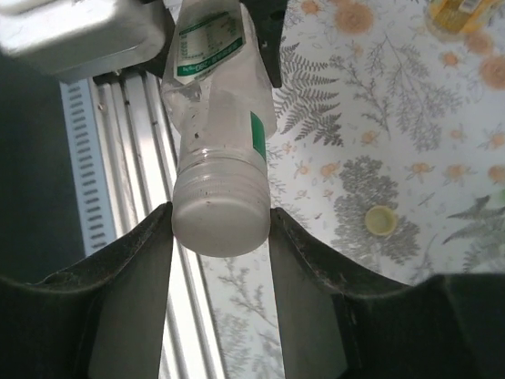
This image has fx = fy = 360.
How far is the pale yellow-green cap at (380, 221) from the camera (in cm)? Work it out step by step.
Physical span ≈ 3.4 cm
Endpoints: (374, 234), (388, 206)
Span in the image = sqrt((388 - 374)^2 + (234 - 206)^2) = 31 px
Distance = focal length * physical span / span in the image = 360 * 3.4 / 31 = 39.5 cm
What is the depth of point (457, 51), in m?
0.410
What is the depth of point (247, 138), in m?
0.155
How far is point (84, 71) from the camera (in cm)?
11.4
